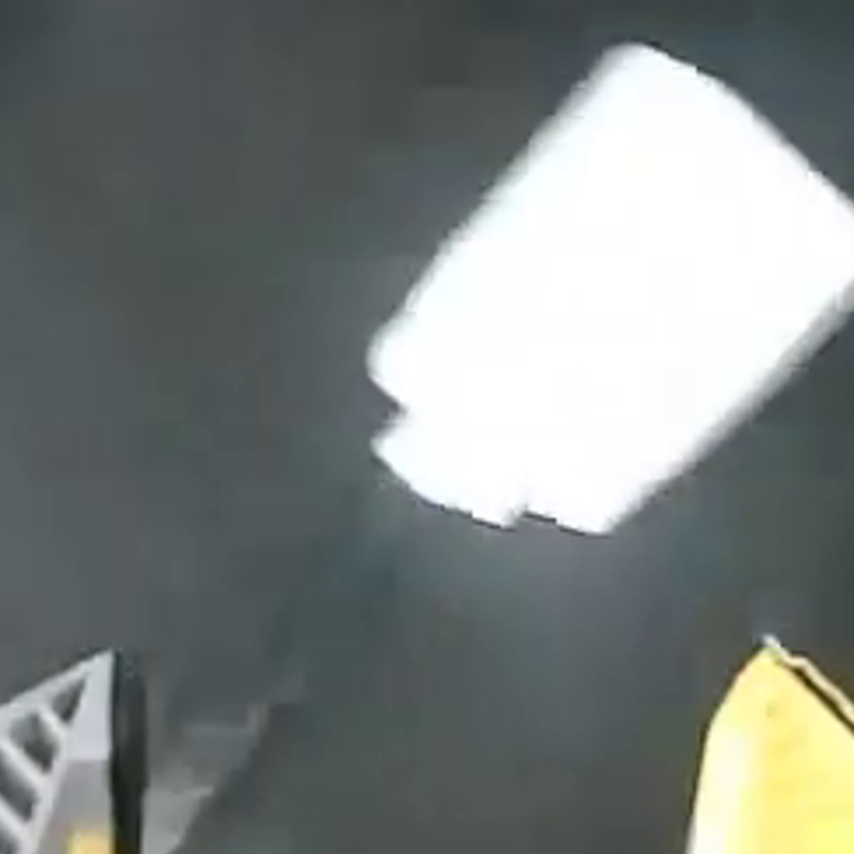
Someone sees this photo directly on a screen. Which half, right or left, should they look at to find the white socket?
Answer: Right.
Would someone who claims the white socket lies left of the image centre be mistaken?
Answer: Yes.
